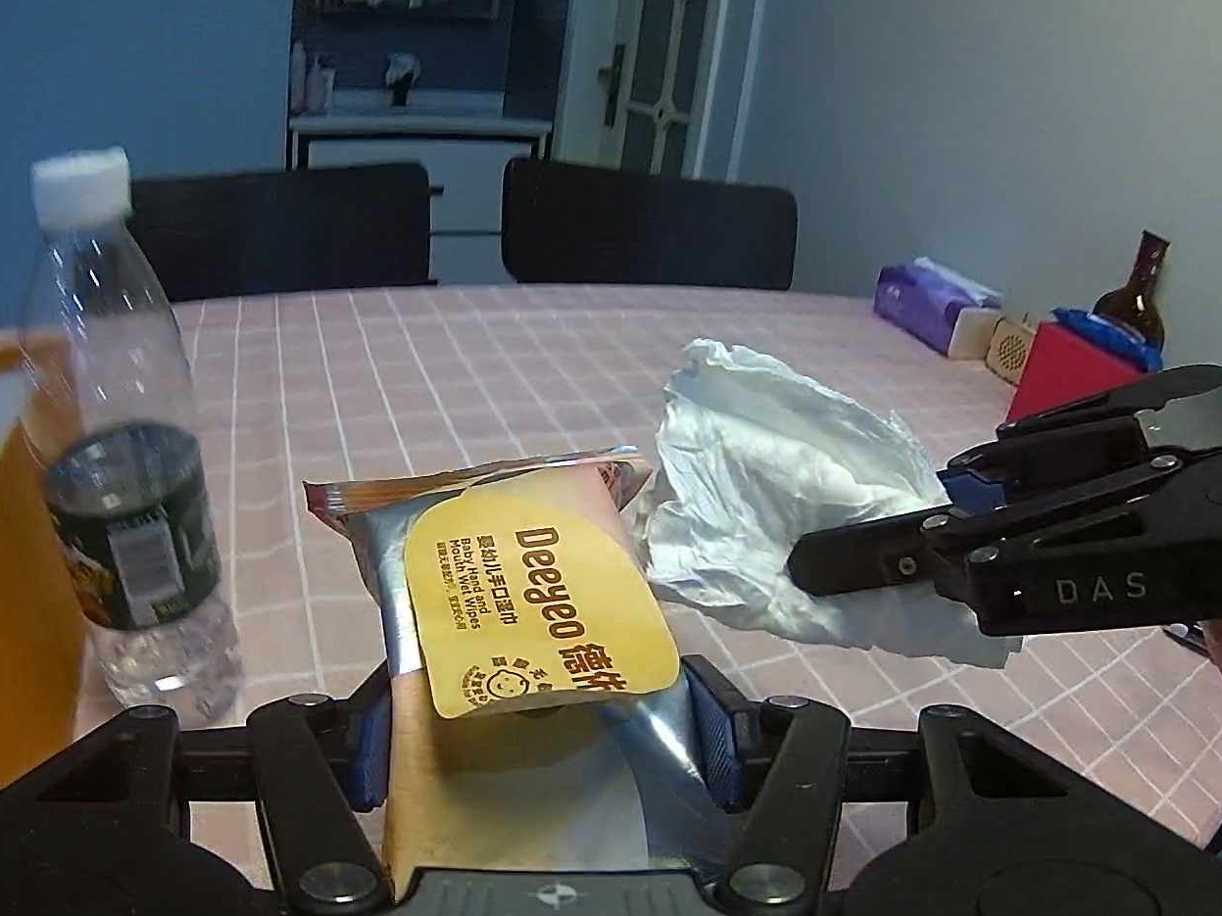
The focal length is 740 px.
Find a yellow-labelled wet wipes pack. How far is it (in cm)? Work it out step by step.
Position in the image: (523, 587)
Edges: (415, 621), (639, 572)
Span in the image = sqrt((639 - 415)^2 + (621 - 572)^2) = 229 px
True span: about 4.1 cm
Depth = focal length * true span / span in the image = 740 * 4.1 / 229 = 13.2 cm
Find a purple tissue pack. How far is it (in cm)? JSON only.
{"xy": [930, 308], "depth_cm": 81.1}
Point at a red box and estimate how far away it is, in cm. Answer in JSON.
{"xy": [1077, 371], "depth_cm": 57.5}
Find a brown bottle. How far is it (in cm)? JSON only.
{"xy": [1136, 288], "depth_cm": 58.8}
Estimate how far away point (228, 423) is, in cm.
48.1
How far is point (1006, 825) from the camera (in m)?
0.06
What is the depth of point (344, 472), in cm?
44.6
